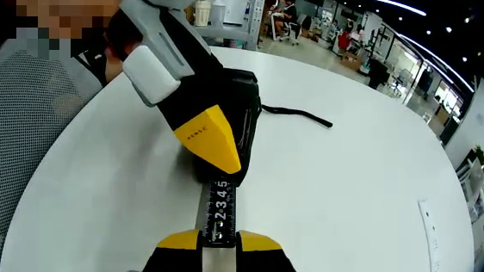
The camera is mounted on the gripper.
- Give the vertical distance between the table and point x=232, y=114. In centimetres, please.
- 6.5 cm
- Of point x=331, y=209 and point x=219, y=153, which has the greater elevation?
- point x=219, y=153
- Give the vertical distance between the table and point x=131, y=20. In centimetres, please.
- 13.0 cm
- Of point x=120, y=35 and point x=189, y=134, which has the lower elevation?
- point x=189, y=134
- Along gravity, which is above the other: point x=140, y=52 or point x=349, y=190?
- point x=140, y=52
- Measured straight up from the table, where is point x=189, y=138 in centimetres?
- 6.2 cm
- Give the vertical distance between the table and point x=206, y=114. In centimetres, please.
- 7.7 cm
